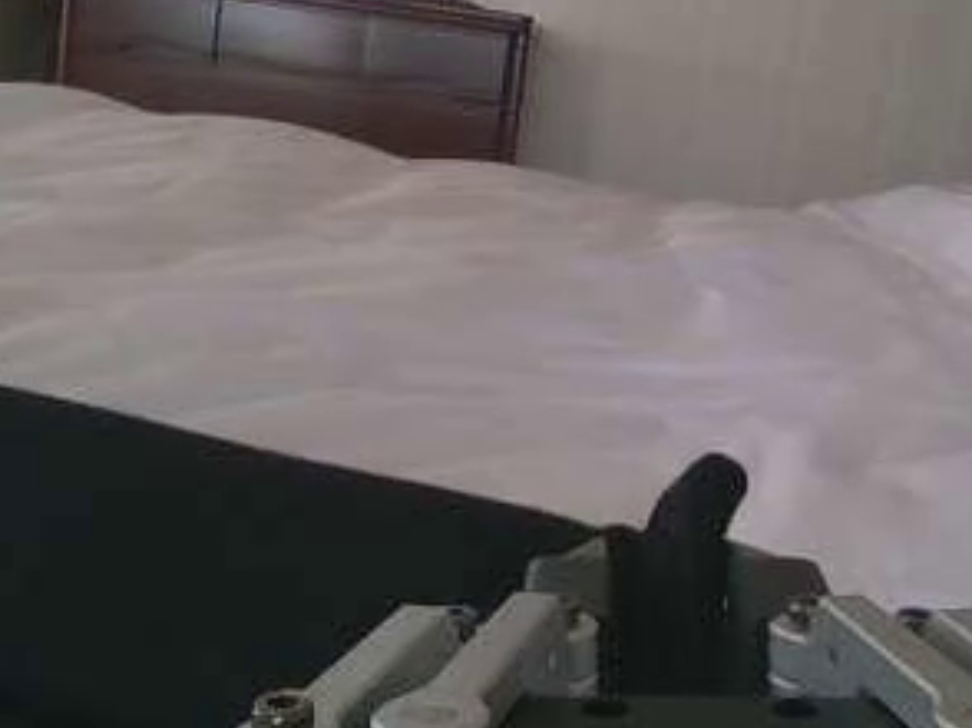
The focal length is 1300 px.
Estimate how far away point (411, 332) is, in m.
0.62
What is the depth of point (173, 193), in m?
0.91
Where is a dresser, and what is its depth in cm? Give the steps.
Location: (411, 77)
Edge pixels: (62, 17), (525, 94)
Size in the image = sqrt((525 - 62)^2 + (94 - 17)^2) = 469 px
Real size ≈ 114.0 cm
Depth = focal length * real size / size in the image = 1300 * 114.0 / 469 = 316.0 cm
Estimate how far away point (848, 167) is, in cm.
371.5
